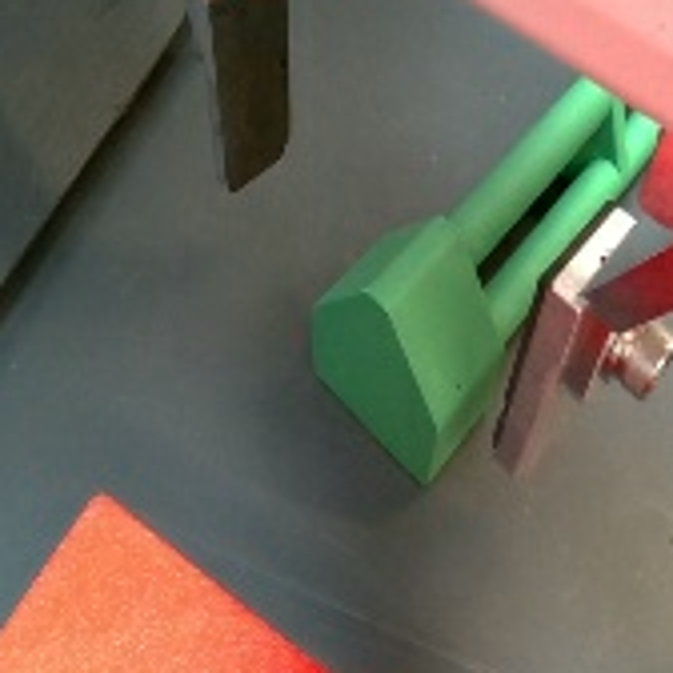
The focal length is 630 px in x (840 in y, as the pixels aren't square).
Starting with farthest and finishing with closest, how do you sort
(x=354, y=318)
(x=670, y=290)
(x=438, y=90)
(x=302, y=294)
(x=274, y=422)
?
(x=438, y=90)
(x=302, y=294)
(x=274, y=422)
(x=354, y=318)
(x=670, y=290)

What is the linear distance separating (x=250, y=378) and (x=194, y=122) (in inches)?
3.36

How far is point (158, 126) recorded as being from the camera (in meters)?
0.22

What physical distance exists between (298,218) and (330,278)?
2.1cm

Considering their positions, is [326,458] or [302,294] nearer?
[326,458]

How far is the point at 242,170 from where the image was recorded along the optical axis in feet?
0.51

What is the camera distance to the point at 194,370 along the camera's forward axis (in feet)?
0.56

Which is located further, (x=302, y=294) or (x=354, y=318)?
(x=302, y=294)

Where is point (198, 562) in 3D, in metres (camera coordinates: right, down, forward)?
(-0.033, 0.040, 0.145)

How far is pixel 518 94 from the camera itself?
226mm

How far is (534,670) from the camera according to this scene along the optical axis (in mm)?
132

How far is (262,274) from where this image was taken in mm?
187

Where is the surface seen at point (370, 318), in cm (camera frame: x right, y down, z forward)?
(0.7, -0.3, 13.7)

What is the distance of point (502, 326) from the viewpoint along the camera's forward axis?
15.8 centimetres

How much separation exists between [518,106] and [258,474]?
136 mm

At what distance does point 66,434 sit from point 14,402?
0.058 feet

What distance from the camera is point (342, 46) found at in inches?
9.45

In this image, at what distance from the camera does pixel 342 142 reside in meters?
0.21

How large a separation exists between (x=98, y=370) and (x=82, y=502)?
3.1 centimetres

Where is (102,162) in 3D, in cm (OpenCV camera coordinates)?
(-7.8, -4.3, 21.2)

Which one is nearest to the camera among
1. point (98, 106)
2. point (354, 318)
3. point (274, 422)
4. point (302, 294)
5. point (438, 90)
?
point (354, 318)

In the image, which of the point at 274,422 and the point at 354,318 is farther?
the point at 274,422

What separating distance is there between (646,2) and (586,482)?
115 millimetres
